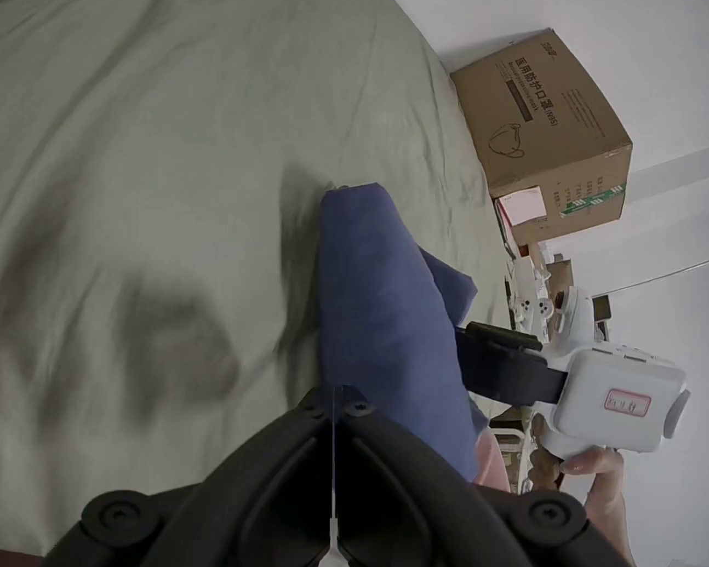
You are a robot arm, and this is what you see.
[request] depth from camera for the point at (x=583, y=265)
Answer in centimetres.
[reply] About 254.2 centimetres.
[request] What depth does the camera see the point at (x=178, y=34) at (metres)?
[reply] About 0.129 metres.
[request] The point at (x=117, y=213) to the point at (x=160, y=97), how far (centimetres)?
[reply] About 7.0 centimetres.
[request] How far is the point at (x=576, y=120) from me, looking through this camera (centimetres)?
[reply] About 71.5 centimetres.
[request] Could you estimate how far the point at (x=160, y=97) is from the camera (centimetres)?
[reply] About 12.0 centimetres.
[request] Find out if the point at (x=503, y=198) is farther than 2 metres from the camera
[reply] No.
